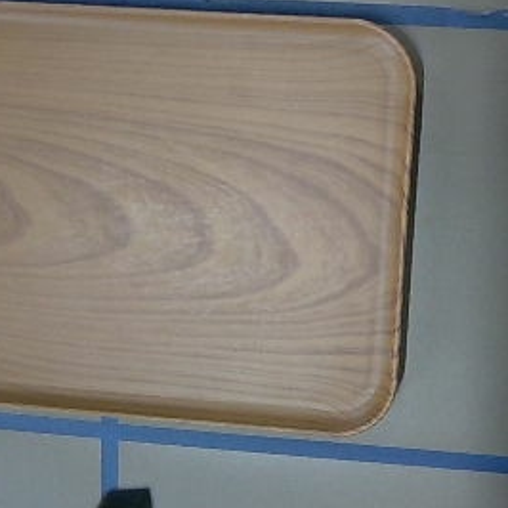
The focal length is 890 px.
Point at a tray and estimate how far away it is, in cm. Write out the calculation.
Pixel: (117, 211)
Opposite edges: (108, 409), (129, 10)
Apparent size = sqrt((129 - 108)**2 + (409 - 10)**2) = 400 px
Actual size ~ 22.4 cm
Distance from the camera = focal length * actual size / apparent size = 890 * 22.4 / 400 = 49.8 cm
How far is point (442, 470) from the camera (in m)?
0.498
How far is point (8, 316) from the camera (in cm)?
50.3
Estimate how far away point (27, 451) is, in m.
0.519
